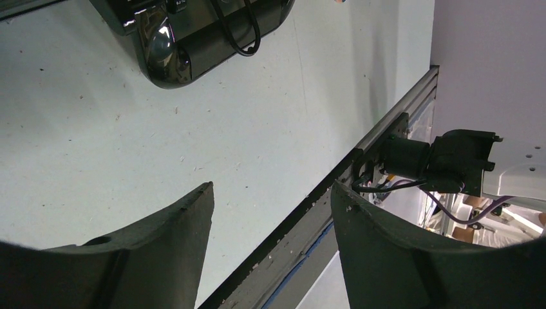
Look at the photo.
So how far away from us is the spot at (180,141) in this picture? Reply in plain English.
Answer:
18.8 centimeters, roughly.
How far into the scene is the spot at (280,253), counting from the camera? Reply in plain English.
Answer:
Somewhere near 30.7 centimeters.
The spot at (47,237) from the spot at (285,51), distance? Reply in plain English.
Answer:
Roughly 21.2 centimeters in a straight line.
